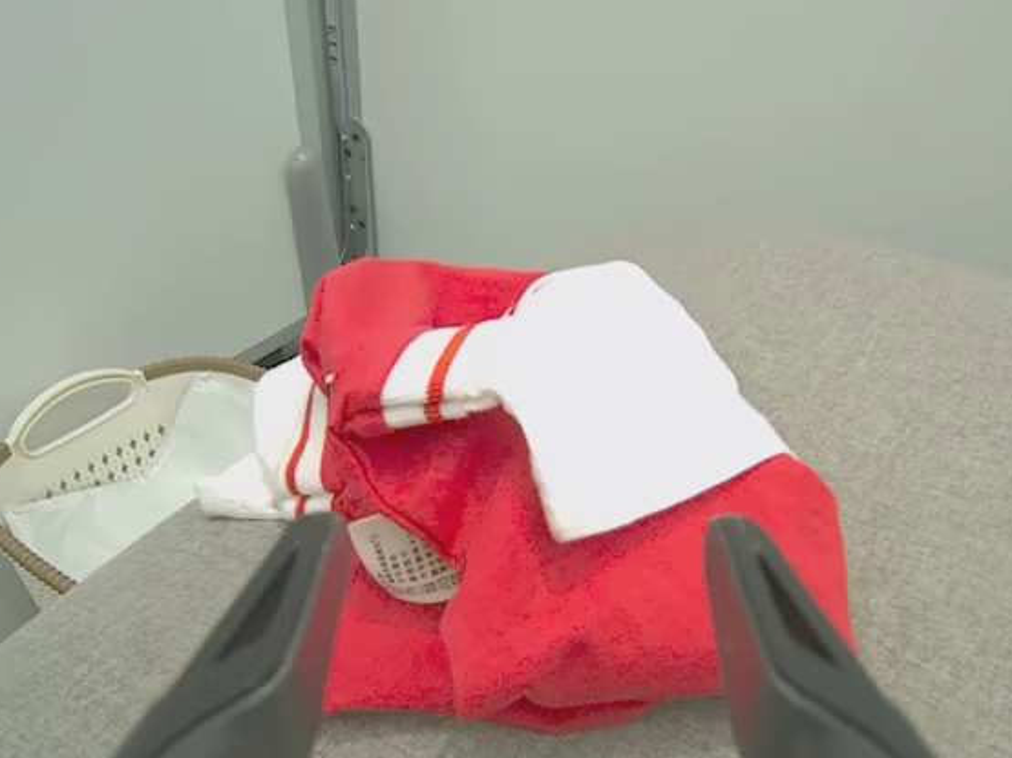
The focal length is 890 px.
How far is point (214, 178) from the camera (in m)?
0.743
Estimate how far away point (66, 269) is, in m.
0.662
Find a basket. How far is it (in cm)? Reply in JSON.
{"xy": [103, 455], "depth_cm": 69.4}
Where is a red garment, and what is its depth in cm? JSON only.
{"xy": [565, 642], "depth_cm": 17.9}
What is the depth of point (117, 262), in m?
0.697
